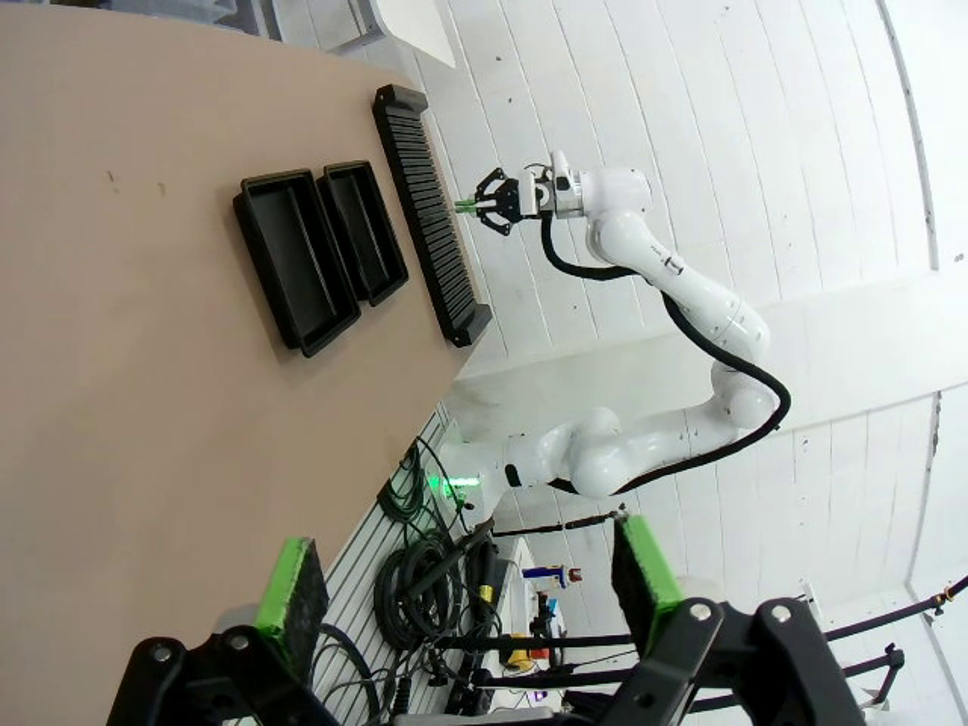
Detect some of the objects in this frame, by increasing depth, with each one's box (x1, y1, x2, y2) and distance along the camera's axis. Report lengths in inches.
1. black plastic tray: [233, 169, 360, 357]; 22.7 in
2. black plastic tray: [318, 162, 408, 306]; 28.5 in
3. black slotted rack: [372, 85, 492, 346]; 34.3 in

